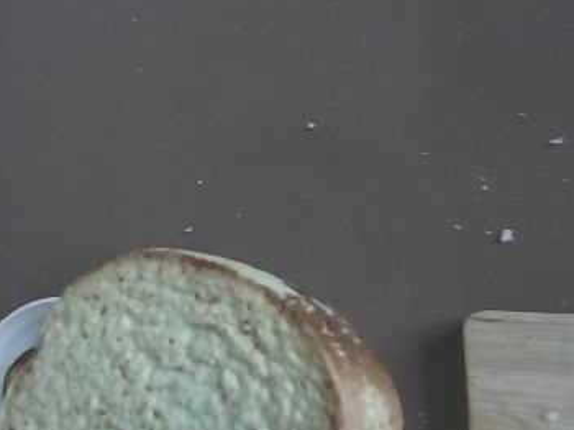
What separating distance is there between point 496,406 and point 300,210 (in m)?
0.109

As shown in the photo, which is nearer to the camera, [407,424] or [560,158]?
[560,158]

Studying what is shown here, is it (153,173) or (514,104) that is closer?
(514,104)

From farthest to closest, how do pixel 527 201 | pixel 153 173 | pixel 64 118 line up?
pixel 64 118
pixel 153 173
pixel 527 201

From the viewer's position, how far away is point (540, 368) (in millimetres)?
244

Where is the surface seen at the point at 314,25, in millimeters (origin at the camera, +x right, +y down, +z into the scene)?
(11, -78, 313)

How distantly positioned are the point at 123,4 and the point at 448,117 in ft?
0.597

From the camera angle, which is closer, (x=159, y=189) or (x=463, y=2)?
(x=463, y=2)

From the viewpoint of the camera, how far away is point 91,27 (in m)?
0.387

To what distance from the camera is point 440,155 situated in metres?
0.282

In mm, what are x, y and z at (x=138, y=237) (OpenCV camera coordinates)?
(-72, 11, 365)

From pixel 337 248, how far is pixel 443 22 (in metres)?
0.095

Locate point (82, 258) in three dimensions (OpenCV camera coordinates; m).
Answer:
(-0.105, 0.022, 0.385)

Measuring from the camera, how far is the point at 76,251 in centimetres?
38.8

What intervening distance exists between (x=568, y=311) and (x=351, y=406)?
0.147 m

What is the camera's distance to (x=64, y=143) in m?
0.395

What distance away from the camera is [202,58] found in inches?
13.60

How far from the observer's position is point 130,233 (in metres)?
0.367

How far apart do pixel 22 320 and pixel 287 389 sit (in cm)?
27.5

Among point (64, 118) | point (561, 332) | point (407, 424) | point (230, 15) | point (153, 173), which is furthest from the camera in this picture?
point (64, 118)

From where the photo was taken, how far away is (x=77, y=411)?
16.2cm

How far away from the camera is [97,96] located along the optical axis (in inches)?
15.05

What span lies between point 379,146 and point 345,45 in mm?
45
